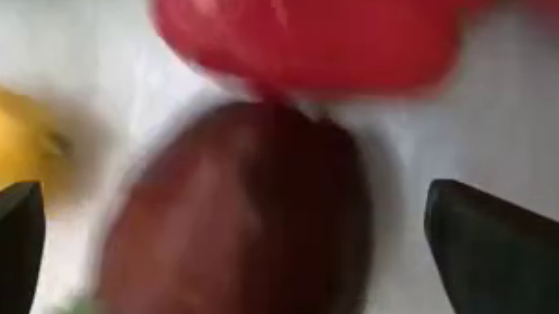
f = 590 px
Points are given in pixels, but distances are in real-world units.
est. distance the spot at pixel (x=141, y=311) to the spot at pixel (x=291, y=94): 60 millimetres
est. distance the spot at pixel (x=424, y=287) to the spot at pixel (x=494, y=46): 69 millimetres
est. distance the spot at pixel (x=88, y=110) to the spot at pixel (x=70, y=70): 16 millimetres
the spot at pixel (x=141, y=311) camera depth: 131 millimetres
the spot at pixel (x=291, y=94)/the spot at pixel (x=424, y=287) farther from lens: the spot at pixel (x=424, y=287)
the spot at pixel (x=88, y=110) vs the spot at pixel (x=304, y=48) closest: the spot at pixel (x=304, y=48)
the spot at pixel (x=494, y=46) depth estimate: 170 millimetres
